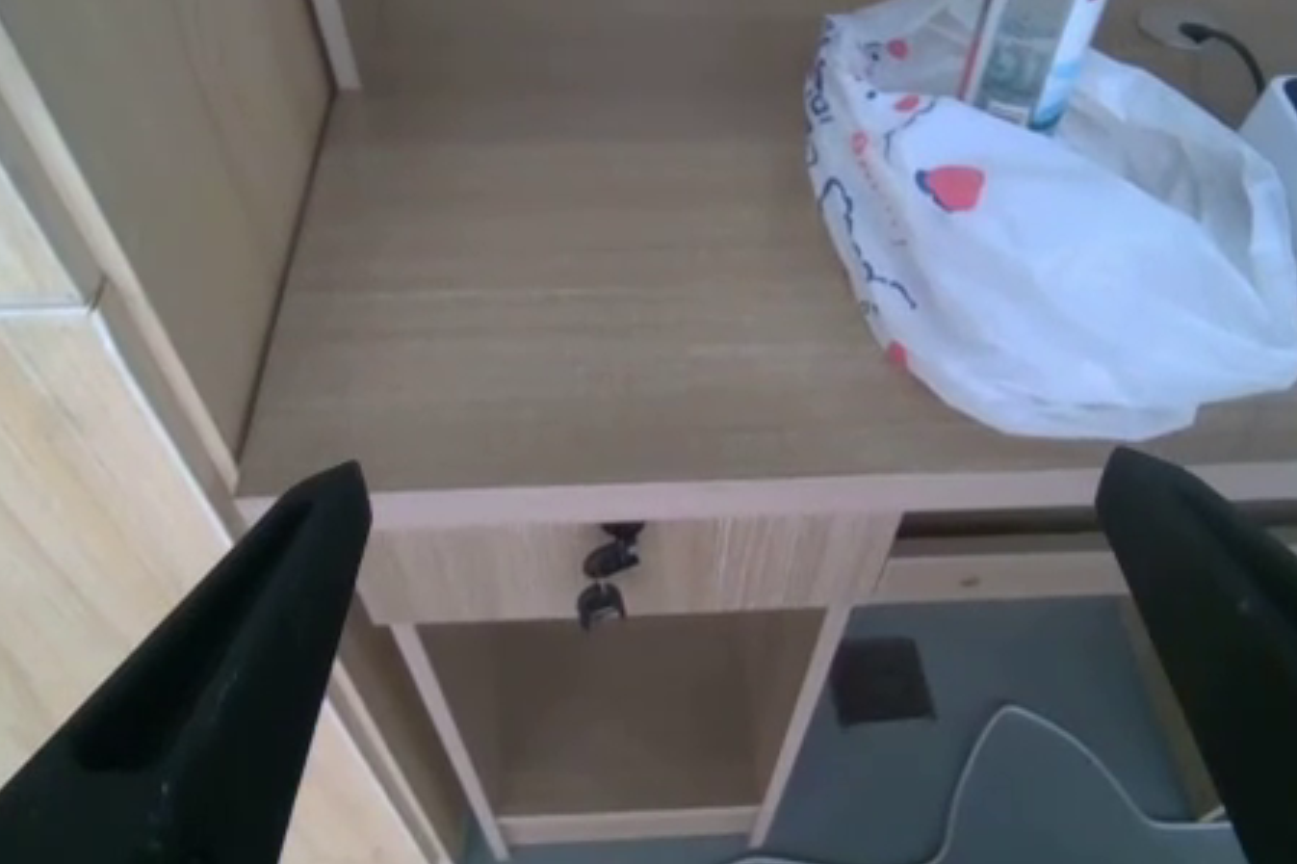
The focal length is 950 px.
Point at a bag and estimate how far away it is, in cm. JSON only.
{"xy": [1067, 261], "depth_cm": 39.3}
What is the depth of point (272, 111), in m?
0.506
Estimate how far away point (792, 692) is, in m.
0.744
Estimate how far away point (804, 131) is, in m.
0.587
